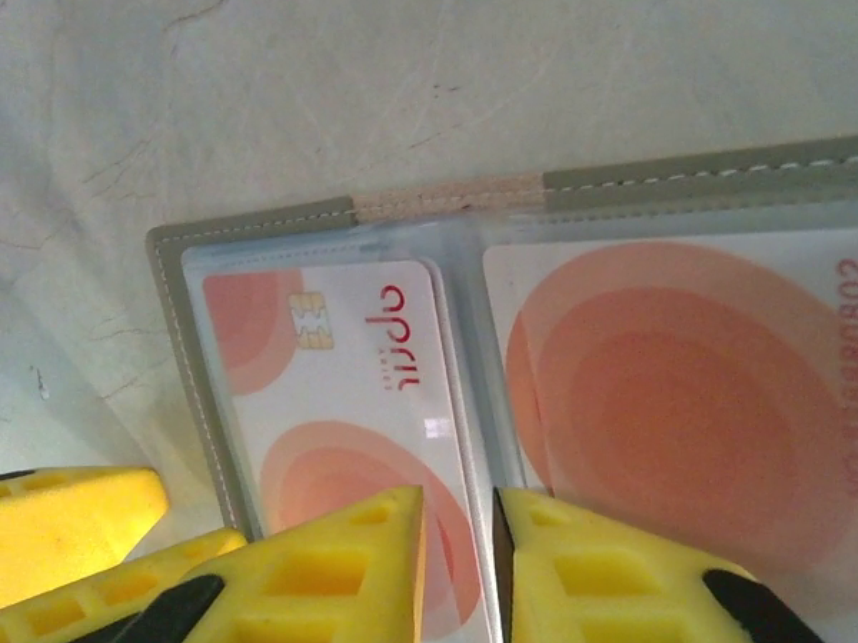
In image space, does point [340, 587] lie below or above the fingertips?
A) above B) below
B)
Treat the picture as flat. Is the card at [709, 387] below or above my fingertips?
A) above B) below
A)
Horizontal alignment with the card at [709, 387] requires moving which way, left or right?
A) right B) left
A)
